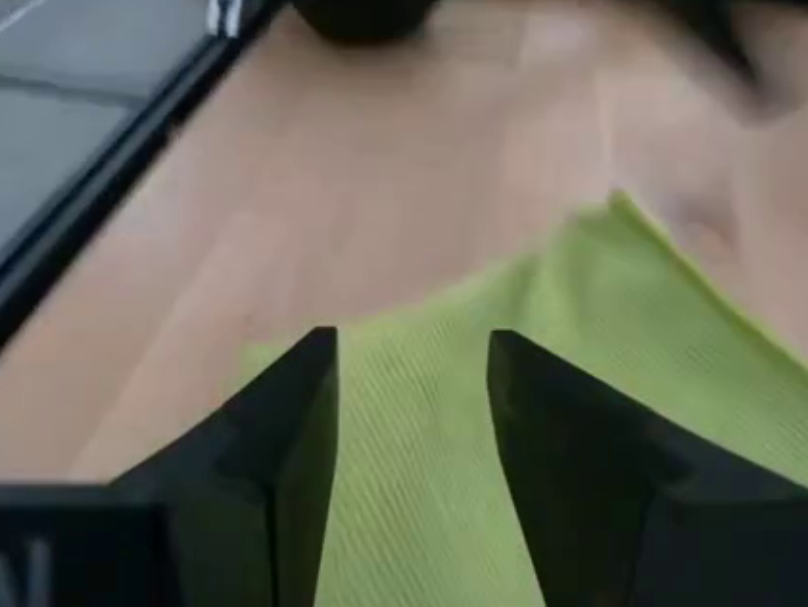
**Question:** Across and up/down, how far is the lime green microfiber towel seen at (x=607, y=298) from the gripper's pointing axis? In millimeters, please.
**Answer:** 73 millimeters right / 29 millimeters down.

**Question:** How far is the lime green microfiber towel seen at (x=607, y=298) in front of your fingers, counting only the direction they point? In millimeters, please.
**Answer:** About 98 millimeters.

